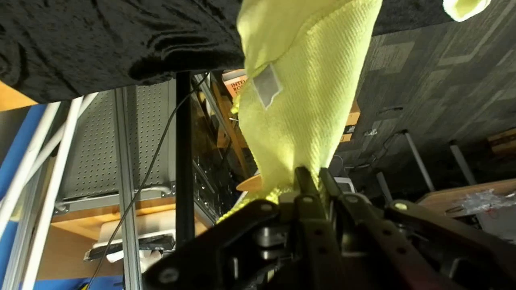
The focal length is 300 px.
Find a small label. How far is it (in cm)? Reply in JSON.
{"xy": [267, 86], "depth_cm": 17.9}
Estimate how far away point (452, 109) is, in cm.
272.4
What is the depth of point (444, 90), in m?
2.43
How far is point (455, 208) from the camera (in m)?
2.96
